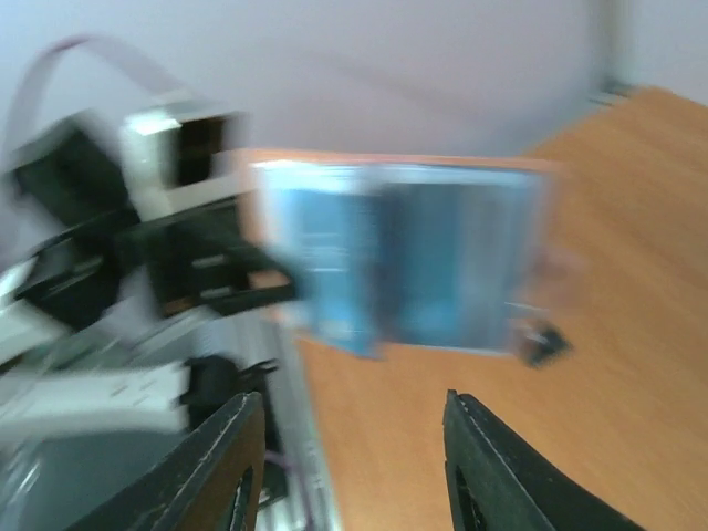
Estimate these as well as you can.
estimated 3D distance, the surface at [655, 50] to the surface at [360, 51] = 456 millimeters
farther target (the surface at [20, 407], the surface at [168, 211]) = The surface at [20, 407]
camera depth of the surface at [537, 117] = 771 millimeters
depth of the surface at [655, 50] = 659 millimeters
